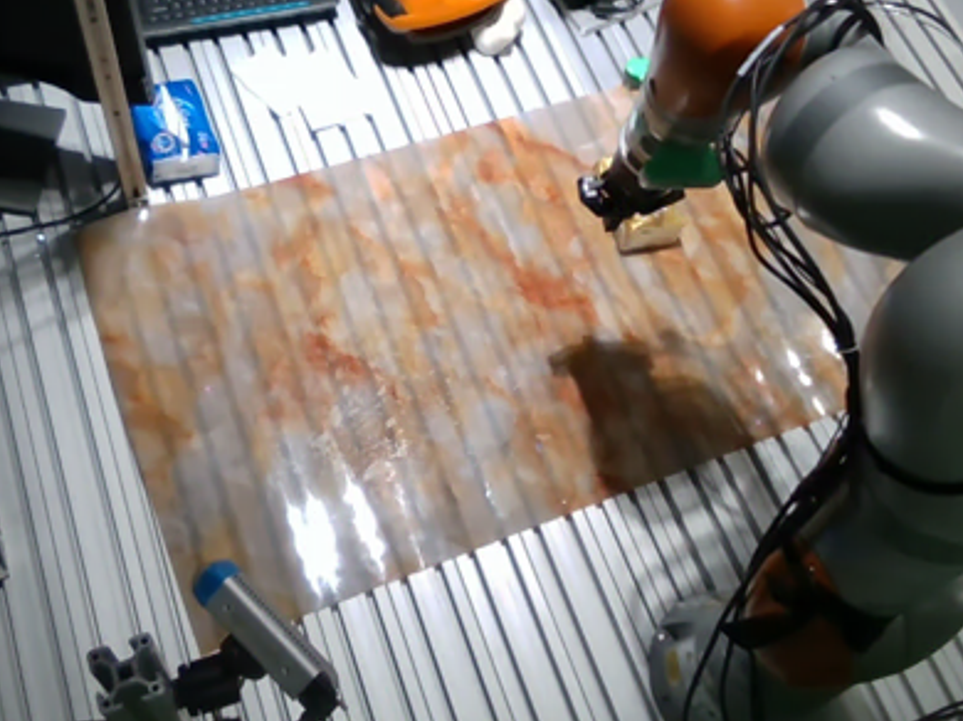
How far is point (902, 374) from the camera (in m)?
0.713
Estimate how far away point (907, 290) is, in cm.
71.0
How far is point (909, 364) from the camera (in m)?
0.706
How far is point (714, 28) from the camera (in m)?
0.938
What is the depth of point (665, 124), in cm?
108.0
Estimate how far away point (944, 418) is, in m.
0.713
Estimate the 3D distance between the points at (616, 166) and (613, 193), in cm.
4.8
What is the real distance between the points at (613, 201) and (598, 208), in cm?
1.9
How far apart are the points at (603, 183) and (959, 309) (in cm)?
59.7
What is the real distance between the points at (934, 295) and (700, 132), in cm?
41.7
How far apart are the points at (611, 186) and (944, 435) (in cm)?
58.2
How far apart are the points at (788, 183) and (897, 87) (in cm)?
10.3
